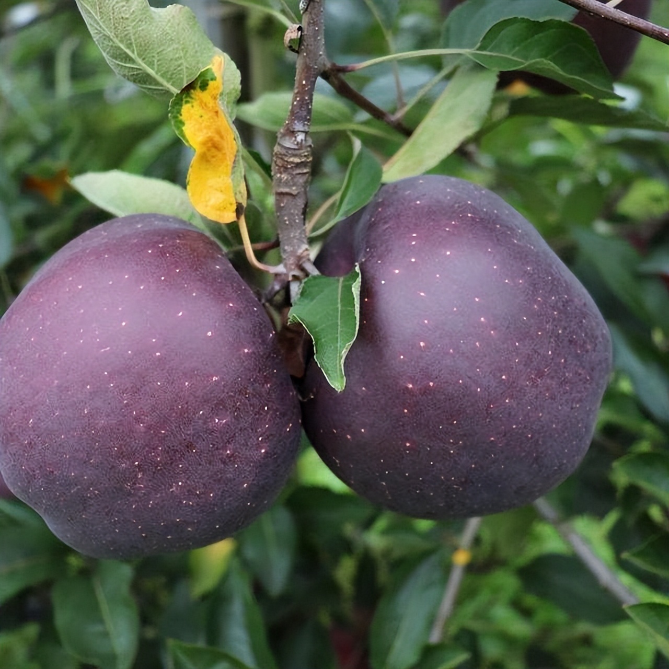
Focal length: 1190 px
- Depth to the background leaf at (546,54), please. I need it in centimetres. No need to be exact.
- 31 centimeters
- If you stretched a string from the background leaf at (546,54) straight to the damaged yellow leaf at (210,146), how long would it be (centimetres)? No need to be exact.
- 9 centimeters
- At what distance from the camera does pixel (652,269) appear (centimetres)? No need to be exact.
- 46 centimeters
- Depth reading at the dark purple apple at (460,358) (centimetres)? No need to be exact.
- 28 centimeters
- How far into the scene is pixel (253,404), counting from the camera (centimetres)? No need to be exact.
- 29 centimeters
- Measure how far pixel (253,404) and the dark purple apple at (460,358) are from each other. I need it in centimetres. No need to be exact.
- 5 centimeters
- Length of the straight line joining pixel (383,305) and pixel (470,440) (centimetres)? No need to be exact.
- 4 centimeters
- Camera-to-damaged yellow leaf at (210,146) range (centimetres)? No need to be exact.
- 28 centimeters
